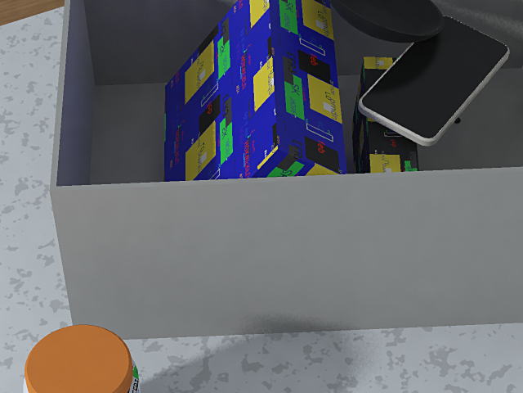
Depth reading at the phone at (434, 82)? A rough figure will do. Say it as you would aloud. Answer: one hundred twenty-eight centimetres
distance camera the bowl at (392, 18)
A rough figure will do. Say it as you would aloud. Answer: one hundred thirty-three centimetres
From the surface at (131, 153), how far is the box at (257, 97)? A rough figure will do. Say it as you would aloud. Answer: twenty-one centimetres
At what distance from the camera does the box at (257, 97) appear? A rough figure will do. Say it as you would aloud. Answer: one hundred twenty-three centimetres
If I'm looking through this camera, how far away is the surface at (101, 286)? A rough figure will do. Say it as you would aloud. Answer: one hundred twenty-one centimetres
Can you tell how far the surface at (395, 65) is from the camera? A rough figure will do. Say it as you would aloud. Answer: one hundred twenty-eight centimetres
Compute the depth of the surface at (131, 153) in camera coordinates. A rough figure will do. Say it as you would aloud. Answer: one hundred forty centimetres
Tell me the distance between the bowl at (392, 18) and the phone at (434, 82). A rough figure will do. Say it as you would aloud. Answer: eight centimetres
